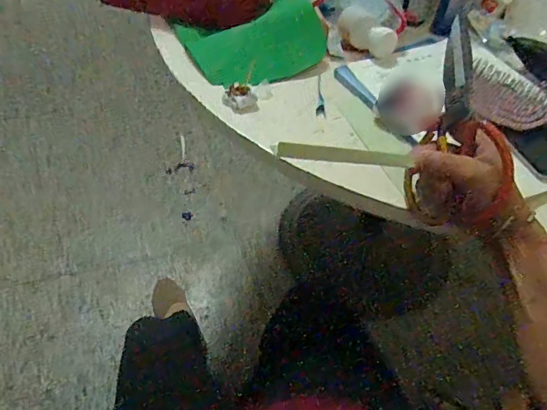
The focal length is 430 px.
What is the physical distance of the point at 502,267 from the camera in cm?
40.2

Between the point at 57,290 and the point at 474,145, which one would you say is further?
the point at 57,290

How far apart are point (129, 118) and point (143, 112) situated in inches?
2.03

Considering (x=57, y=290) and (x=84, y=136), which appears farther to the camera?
(x=84, y=136)

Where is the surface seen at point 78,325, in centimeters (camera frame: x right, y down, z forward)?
(-50.6, 31.2, 108.2)

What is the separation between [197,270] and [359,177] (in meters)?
0.812

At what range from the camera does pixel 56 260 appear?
121.3cm

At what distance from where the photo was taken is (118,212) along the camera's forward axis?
53.17 inches

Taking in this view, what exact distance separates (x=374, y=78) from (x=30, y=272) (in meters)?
1.052

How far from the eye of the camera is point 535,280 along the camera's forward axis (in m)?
0.387

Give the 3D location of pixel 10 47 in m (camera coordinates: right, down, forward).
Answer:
(-0.831, -0.497, 1.379)

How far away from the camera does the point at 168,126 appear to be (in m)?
1.479

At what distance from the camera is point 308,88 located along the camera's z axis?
58.3cm

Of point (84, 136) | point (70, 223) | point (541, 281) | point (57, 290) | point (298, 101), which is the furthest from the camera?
point (84, 136)

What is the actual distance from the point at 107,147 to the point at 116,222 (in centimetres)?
29.1

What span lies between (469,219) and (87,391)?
95.7cm

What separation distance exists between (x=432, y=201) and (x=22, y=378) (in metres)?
1.018

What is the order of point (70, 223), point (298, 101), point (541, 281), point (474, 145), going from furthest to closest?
point (70, 223)
point (298, 101)
point (474, 145)
point (541, 281)

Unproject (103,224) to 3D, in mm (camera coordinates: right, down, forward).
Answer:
(-528, 62, 1319)

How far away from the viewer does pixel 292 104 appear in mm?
569

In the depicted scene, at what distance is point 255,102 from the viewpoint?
55.9cm

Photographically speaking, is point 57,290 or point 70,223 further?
point 70,223

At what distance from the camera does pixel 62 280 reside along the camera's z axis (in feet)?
3.829
